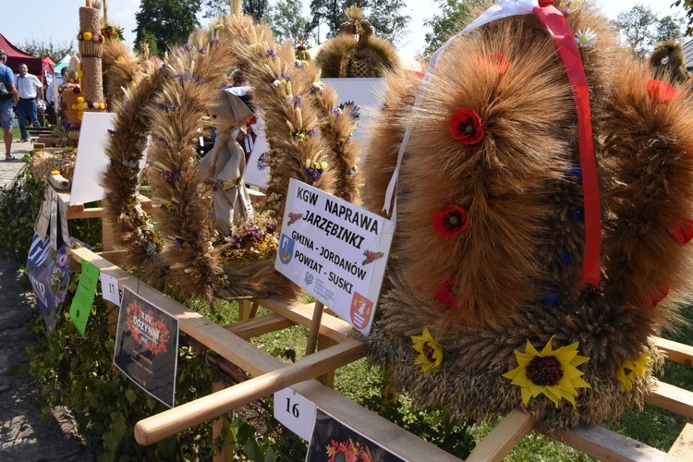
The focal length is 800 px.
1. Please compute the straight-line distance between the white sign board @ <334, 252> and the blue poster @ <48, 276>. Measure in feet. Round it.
7 ft
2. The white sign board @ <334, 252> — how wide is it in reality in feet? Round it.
1 ft
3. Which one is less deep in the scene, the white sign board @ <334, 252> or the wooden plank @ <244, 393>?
the wooden plank
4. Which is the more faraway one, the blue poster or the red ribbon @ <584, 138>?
the blue poster
